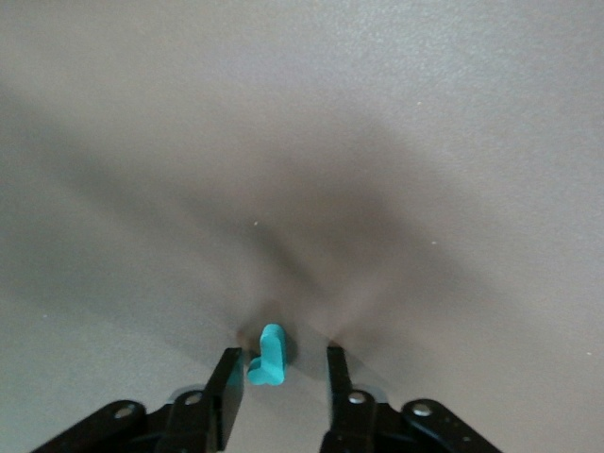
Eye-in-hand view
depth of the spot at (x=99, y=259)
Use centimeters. 15 cm
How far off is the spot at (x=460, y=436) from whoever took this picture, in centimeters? 10 cm
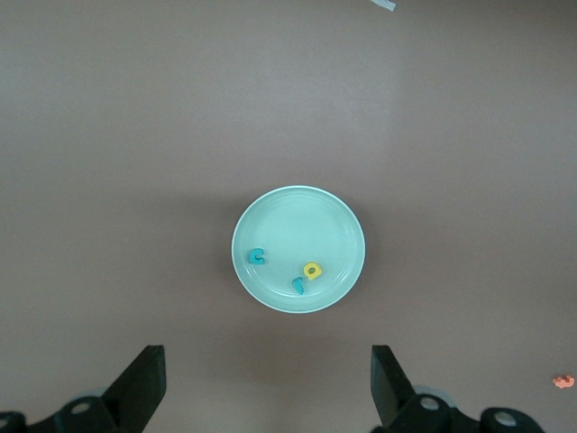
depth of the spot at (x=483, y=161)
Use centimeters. 52 cm
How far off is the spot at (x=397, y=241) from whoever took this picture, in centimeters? 54 cm
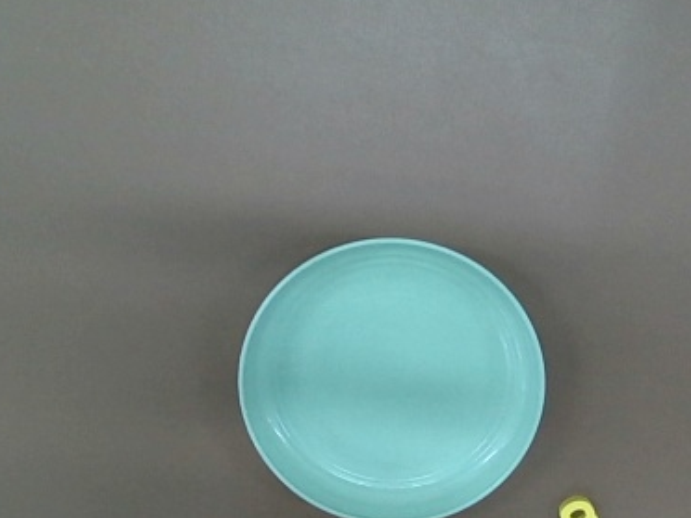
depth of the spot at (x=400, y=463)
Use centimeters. 49 cm
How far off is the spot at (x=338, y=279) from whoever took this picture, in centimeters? 47 cm
